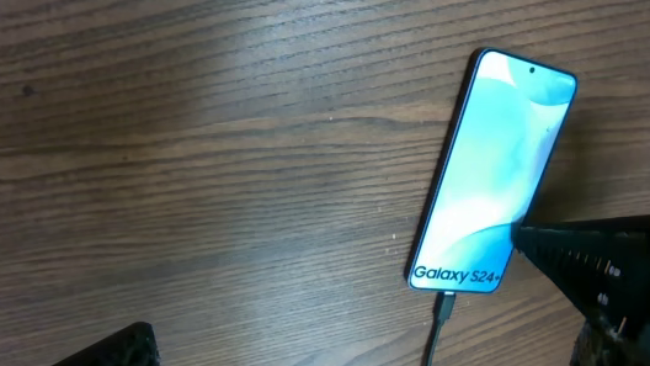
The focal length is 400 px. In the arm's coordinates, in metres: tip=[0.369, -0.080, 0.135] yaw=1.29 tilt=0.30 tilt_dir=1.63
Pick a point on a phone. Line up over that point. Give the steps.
Phone: pixel (516, 91)
Spot straight below the gripper: (280, 176)
Offset right in the picture ≈ 0.140 m
Offset up in the picture ≈ 0.045 m
Picture right, in the arm's axes = (cos(yaw), sin(yaw)) = (cos(1.29), sin(1.29)) = (0.277, 0.961)
Picture up, in the arm's axes = (-sin(yaw), cos(yaw)) = (-0.961, 0.277)
Move = offset right × picture right + offset up × picture up = 0.140 × (0.277, 0.961) + 0.045 × (-0.961, 0.277) = (-0.004, 0.147) m
New position = tip + move = (0.369, -0.080) + (-0.004, 0.147) = (0.365, 0.067) m
Distance to move = √((-0.004)² + 0.147²) = 0.147 m
Lined up before the move (within 0.02 m)? 0.147 ≥ 0.02, so no
